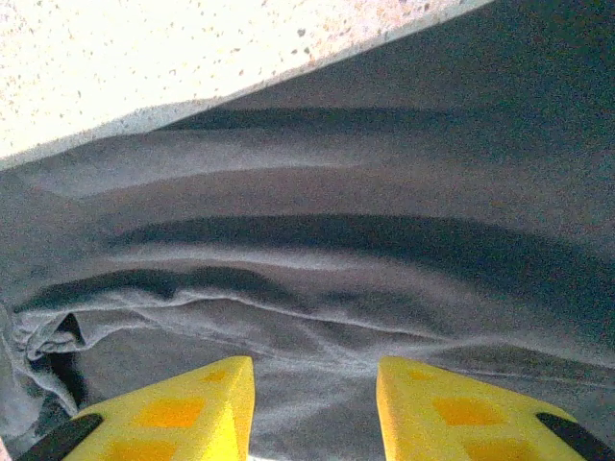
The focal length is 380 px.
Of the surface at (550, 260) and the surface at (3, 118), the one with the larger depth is the surface at (3, 118).
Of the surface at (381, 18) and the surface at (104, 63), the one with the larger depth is the surface at (104, 63).
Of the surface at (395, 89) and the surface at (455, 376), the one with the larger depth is the surface at (395, 89).
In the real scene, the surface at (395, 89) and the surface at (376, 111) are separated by 1.2 centimeters, point to point.
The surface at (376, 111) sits 16.8 centimeters from the camera.
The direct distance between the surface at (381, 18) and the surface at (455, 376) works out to 14.6 centimeters.
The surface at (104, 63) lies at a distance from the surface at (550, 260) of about 26.9 centimeters.
